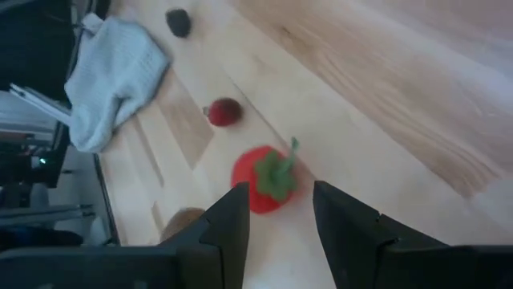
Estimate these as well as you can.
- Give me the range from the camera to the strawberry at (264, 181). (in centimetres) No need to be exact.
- around 14cm
